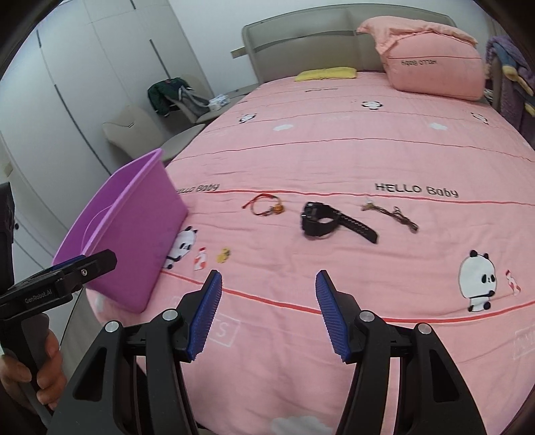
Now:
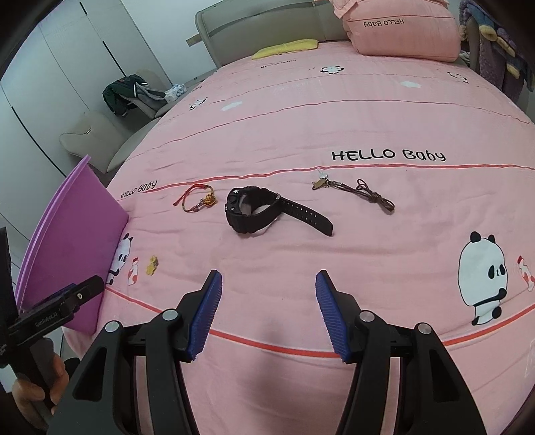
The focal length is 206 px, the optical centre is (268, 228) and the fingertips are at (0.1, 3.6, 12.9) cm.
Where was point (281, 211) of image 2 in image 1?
[339, 223]
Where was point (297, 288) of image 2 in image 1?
[353, 276]
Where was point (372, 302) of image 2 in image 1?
[402, 287]
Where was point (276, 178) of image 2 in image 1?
[334, 199]
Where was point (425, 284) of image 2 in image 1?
[436, 280]
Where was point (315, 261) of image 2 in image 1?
[365, 259]
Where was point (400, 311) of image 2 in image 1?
[420, 295]
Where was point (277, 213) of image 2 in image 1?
[336, 225]
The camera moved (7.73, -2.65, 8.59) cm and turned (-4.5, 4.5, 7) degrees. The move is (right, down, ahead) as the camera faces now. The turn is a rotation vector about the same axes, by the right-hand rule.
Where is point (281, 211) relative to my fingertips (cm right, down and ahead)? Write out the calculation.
Match in image 1: (339, 223)
Lens distortion: too large to triangulate
Depth ≈ 26.2 cm
Right of the camera = (x − centre x) × depth ÷ focal length = (281 − 268) × 26.2 ÷ 206 = 1.7 cm
Down from the camera = (y − centre y) × depth ÷ focal length = (211 − 228) × 26.2 ÷ 206 = -2.2 cm
From the fingertips = (right, down, depth) − fingertips = (1.7, -2.2, 26.2) − (0.1, 3.6, 12.9) = (1.6, -5.8, 13.3) cm
Would the fingertips close on that exact spot? no
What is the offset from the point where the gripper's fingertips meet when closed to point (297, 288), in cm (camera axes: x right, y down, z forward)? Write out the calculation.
Match in image 1: (353, 276)
Lens distortion: too large to triangulate
Depth ≈ 19.7 cm
Right of the camera ≈ 2.8 cm
Down from the camera ≈ 6.1 cm
From the fingertips = (right, down, depth) − fingertips = (2.8, 6.1, 19.7) − (0.1, 3.6, 12.9) = (2.7, 2.5, 6.8) cm
Would the fingertips close on that exact spot? no
